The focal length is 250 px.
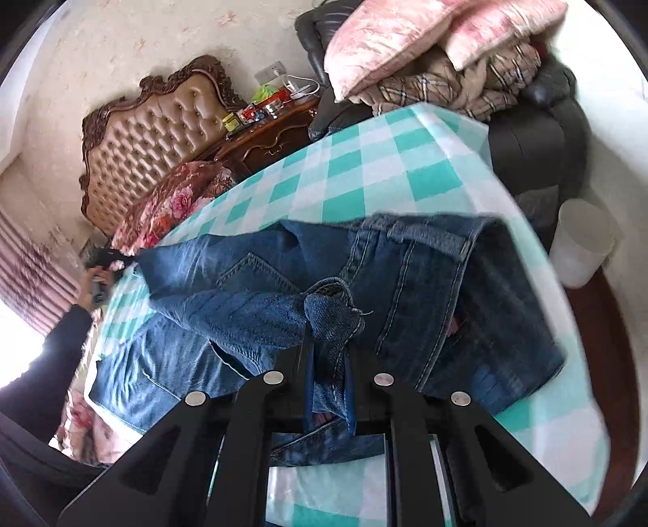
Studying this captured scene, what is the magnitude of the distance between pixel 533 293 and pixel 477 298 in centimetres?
4.6

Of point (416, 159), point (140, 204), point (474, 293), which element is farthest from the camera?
point (140, 204)

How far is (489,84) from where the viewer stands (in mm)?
404

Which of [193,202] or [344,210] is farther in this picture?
[193,202]

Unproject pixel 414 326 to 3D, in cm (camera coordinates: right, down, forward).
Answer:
(5.6, 3.6, 14.8)

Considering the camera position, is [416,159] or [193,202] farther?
[193,202]

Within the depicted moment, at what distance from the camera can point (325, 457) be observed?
0.136 meters

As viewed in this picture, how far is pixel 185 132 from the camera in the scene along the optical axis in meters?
1.196

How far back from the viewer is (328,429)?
0.141 metres

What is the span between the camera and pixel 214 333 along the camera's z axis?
169 mm

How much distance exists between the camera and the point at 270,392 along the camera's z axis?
69 millimetres

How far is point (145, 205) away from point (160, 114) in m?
0.614

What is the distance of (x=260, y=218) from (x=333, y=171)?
0.135 meters

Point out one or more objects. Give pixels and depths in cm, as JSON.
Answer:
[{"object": "green-and-white checked cloth", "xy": [364, 170], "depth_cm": 31.4}, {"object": "jeans", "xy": [465, 292], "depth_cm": 14.7}, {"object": "tufted headboard", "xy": [161, 134], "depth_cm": 117.8}, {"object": "dark nightstand", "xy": [267, 137], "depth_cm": 96.1}]

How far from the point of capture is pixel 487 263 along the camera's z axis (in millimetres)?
146

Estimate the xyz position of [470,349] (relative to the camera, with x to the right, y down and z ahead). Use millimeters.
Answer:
(90, 50, 130)

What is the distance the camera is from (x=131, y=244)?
3.749 ft

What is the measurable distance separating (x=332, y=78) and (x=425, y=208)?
0.534 metres
